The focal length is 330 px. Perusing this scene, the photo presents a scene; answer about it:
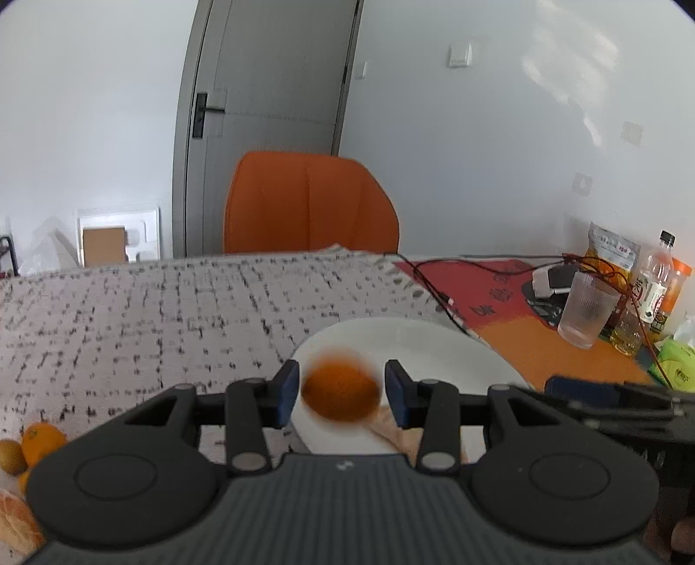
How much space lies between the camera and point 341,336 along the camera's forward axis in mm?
281

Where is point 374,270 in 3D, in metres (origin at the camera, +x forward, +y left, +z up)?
(0.503, -0.046, 0.032)

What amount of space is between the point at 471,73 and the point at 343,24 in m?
0.993

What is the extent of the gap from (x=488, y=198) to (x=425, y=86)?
1.814ft

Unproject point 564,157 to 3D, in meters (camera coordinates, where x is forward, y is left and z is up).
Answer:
(0.643, -0.568, 0.345)

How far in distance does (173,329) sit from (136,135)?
4.715 feet

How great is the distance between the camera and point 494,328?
41.9cm

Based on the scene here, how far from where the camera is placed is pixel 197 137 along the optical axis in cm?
132.8

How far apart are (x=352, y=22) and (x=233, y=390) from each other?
6.512 ft

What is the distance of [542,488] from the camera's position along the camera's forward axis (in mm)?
45

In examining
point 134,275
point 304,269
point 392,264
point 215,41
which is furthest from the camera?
point 215,41

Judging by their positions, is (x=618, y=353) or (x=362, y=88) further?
(x=362, y=88)

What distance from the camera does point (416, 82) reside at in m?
1.087

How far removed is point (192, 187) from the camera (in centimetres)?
143.1

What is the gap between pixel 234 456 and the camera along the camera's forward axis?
0.199 ft

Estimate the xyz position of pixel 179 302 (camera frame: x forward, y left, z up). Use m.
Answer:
(0.339, 0.191, -0.013)

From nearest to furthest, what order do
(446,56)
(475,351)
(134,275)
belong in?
(475,351) → (134,275) → (446,56)

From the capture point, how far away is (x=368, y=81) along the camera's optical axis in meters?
1.380

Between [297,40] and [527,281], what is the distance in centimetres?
158.0

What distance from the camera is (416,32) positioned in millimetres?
1020

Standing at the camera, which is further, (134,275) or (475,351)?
(134,275)

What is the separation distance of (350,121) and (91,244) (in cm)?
149.1
